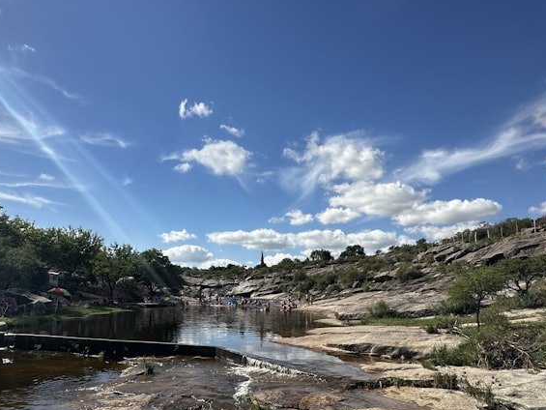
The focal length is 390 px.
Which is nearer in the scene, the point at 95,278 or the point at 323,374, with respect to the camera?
the point at 323,374

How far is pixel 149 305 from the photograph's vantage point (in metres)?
63.5

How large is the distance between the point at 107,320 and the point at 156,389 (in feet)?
93.1

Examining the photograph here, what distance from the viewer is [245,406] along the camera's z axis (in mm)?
11858

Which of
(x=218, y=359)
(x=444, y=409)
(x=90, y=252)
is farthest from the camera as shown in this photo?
(x=90, y=252)

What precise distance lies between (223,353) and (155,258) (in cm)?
6051

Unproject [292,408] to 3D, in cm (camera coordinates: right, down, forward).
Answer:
(59, 643, 1128)

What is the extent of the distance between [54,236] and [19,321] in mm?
34438

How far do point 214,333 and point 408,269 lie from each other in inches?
1681

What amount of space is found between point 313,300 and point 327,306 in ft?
41.6

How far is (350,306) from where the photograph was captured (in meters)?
50.2

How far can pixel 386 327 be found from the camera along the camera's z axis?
28.8 m

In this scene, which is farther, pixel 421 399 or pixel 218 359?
pixel 218 359

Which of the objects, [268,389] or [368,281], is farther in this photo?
[368,281]

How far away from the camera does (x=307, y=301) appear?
71.3m

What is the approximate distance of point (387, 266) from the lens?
8122 cm

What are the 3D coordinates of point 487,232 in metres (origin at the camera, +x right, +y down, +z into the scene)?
(43.49, 6.86, 83.96)

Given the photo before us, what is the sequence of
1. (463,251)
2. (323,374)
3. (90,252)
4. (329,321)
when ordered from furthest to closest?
(463,251) → (90,252) → (329,321) → (323,374)

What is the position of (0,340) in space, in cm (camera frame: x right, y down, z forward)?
(-1680, 840, 2113)

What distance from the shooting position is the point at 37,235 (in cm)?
5511

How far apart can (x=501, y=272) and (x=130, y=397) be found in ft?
89.1

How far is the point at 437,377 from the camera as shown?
45.7 feet

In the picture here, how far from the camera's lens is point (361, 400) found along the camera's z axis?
1225 centimetres
